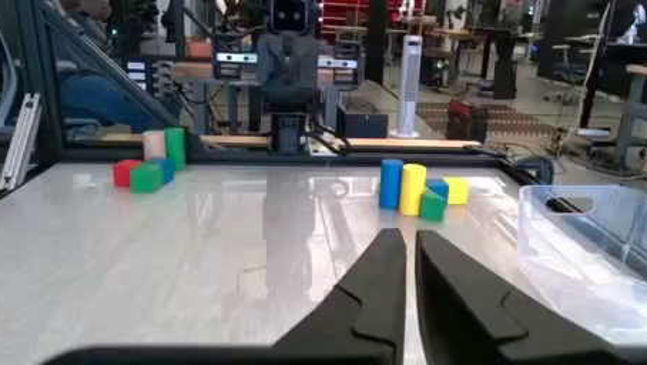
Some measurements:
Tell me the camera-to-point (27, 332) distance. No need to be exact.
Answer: 347 millimeters
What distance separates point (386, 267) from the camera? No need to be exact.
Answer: 82 millimeters
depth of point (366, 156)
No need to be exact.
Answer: 755 millimeters
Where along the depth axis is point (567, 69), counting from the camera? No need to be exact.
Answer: 3570 millimeters
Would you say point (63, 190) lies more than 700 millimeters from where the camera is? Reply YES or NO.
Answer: NO
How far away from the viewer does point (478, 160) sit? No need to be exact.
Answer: 761 millimeters
